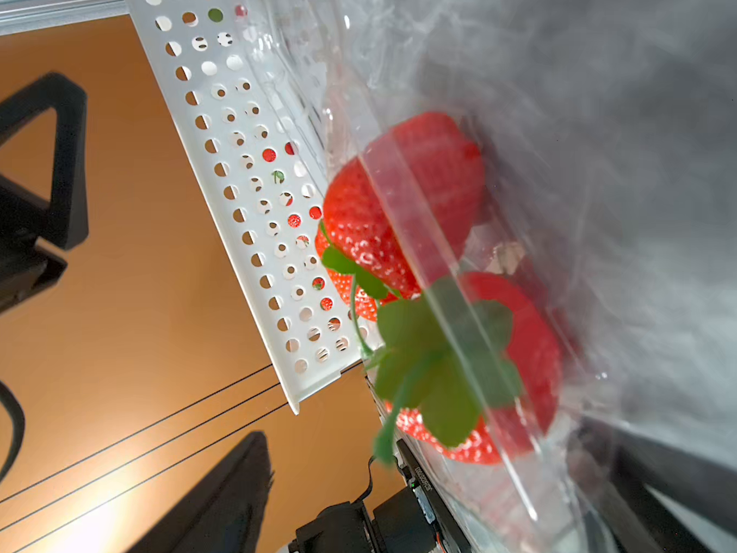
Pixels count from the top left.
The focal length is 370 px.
Looking through the wrist camera, the vertical separation between the gripper's forward line and the red strawberry at (438, 151) is 6.7 cm up.
The horizontal offset in the image from the tool tip to the red strawberry at (438, 151) is 0.4 cm right.
The approach depth from the fingertips to the red strawberry at (438, 151) is about 2.5 cm.
